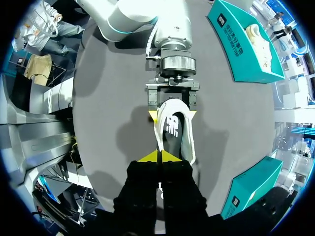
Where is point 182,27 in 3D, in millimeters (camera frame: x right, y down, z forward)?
(53, -199, 176)

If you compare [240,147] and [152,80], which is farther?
[240,147]

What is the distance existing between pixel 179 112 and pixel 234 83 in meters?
0.259

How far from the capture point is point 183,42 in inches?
7.77

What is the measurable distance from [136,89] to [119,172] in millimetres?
284

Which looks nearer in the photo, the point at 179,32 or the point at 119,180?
the point at 179,32

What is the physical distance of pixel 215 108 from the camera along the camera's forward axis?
1.001 feet

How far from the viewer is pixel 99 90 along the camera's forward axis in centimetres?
29.8

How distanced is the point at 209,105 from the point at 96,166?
44.5cm

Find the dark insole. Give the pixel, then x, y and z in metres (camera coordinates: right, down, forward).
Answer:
(172,127), at (0.033, 0.035, 0.261)

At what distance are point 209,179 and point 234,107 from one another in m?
0.282

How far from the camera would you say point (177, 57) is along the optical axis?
0.158 m

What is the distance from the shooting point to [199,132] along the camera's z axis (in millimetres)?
303

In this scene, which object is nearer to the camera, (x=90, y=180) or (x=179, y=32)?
(x=179, y=32)

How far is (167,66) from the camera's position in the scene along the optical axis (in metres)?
0.169

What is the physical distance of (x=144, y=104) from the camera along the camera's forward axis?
0.301 meters

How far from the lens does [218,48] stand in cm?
30.7

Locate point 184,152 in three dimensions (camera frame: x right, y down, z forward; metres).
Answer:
(0.061, 0.096, 0.238)
